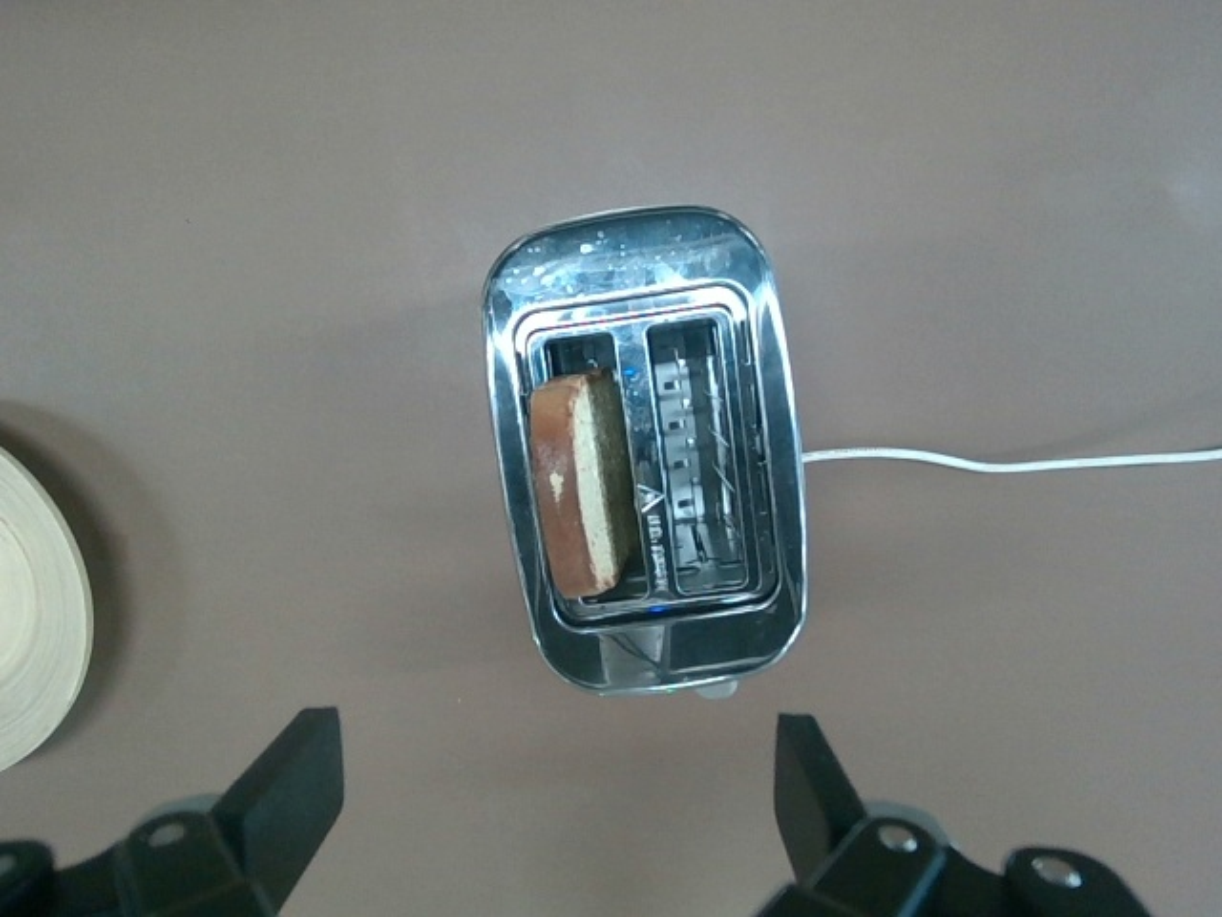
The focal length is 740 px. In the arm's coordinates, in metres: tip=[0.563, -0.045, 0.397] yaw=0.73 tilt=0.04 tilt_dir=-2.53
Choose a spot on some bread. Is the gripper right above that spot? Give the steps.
Bread: at (579, 444)
Going straight down, the gripper lands at: (606, 542)
Offset right in the picture: about -0.010 m
Offset up in the picture: about 0.048 m
Picture right, in the arm's axes = (cos(yaw), sin(yaw)) = (cos(0.73), sin(0.73)) = (0.745, 0.667)
Picture up, in the arm's axes = (-sin(yaw), cos(yaw)) = (-0.667, 0.745)
Move = offset right * picture right + offset up * picture up = -0.010 * (0.745, 0.667) + 0.048 * (-0.667, 0.745) = (-0.039, 0.029) m
Target = tip + move = (0.563, -0.045) + (-0.039, 0.029) = (0.524, -0.016) m
Distance to move = sqrt((-0.039)^2 + 0.029^2) = 0.049 m
Lined up (within 0.02 m)? 0.049 >= 0.02, so no
